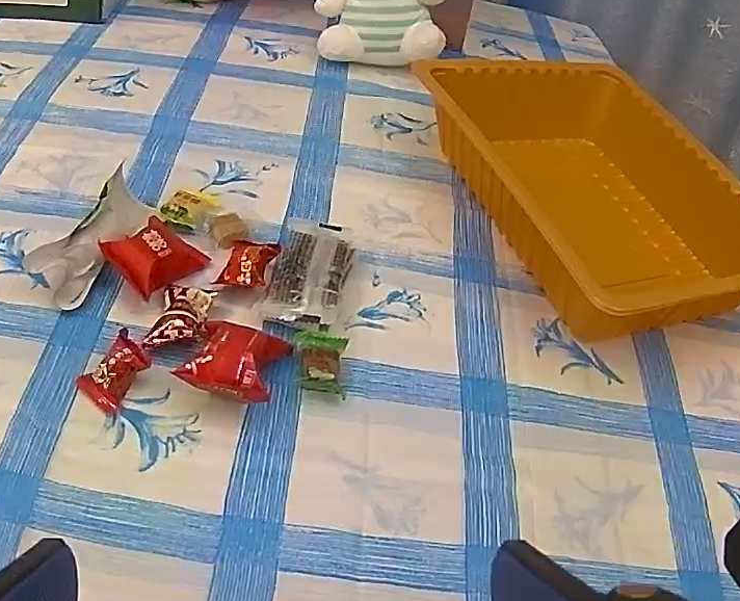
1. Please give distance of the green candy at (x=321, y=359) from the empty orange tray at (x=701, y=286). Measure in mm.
about 238 mm
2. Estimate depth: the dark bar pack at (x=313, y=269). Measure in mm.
about 458 mm
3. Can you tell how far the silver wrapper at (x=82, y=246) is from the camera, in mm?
about 432 mm
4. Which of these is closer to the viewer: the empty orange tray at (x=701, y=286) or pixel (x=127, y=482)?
pixel (x=127, y=482)
